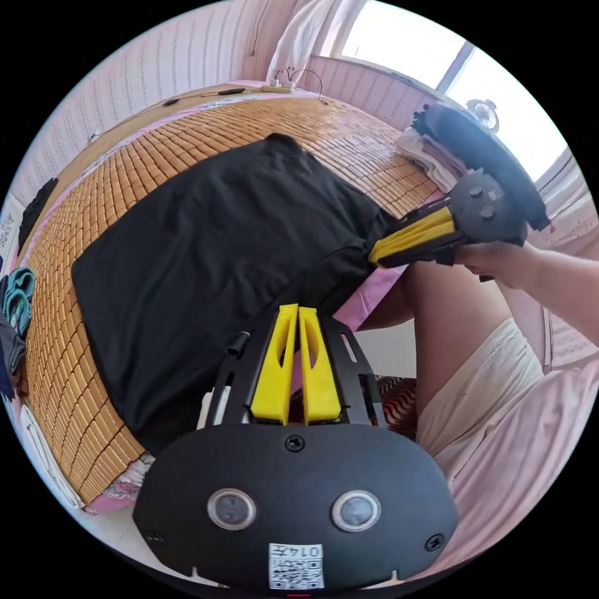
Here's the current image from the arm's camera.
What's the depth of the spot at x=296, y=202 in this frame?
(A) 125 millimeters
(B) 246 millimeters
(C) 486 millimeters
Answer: B
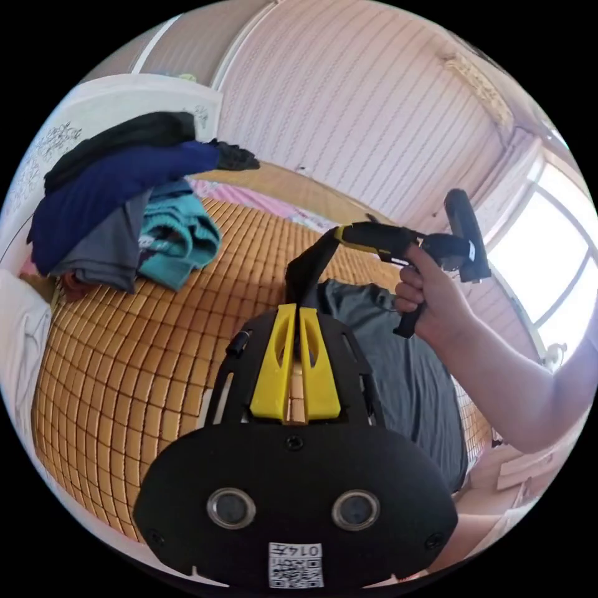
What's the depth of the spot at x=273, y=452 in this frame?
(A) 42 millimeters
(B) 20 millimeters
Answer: A
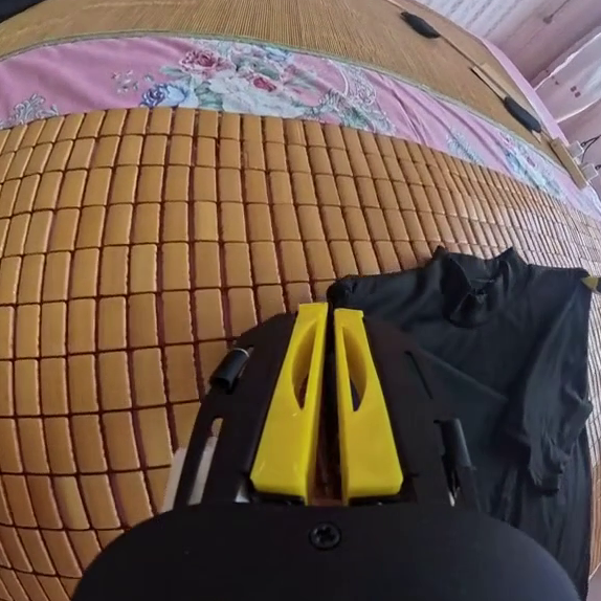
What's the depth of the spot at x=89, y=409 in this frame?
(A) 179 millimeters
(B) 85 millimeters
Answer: A
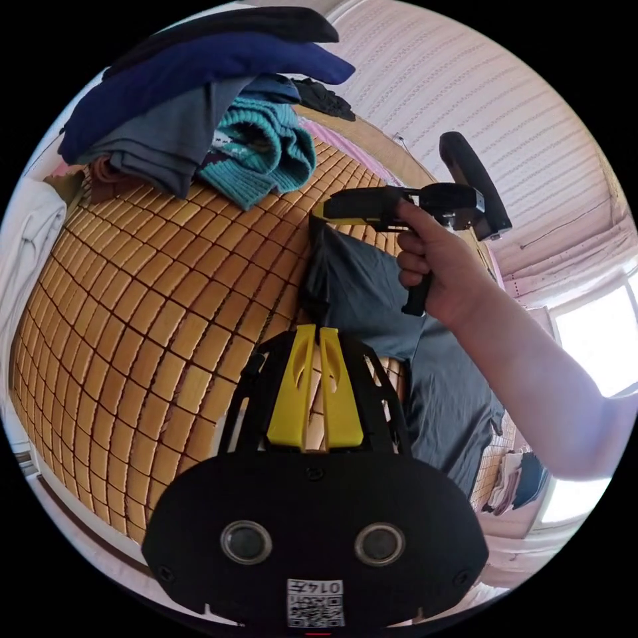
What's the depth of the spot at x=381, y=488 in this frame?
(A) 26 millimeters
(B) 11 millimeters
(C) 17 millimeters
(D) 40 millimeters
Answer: D
